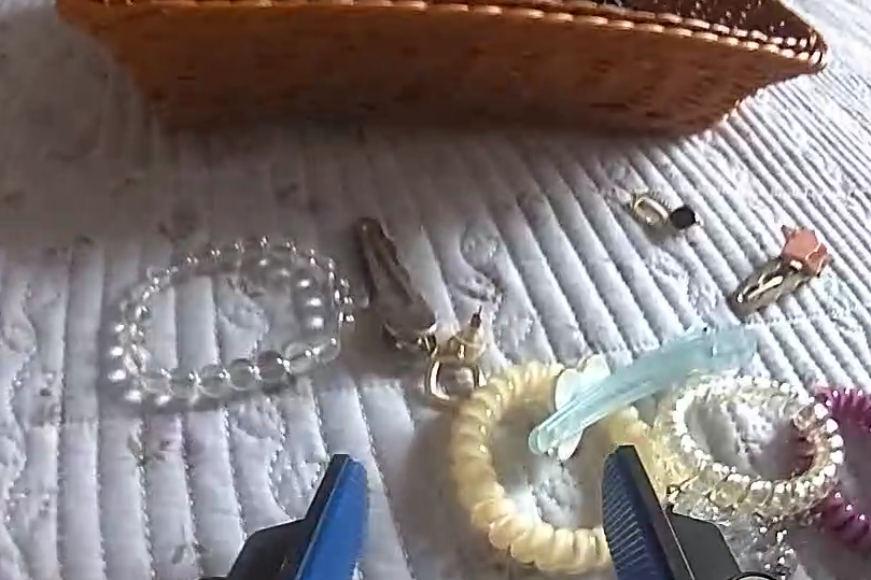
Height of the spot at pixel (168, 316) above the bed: 0.0 cm.
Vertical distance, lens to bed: 13.6 cm.
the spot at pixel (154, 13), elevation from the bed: 6.0 cm.
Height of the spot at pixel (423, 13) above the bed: 5.9 cm.
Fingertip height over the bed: 1.8 cm.
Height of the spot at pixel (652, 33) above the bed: 6.1 cm.
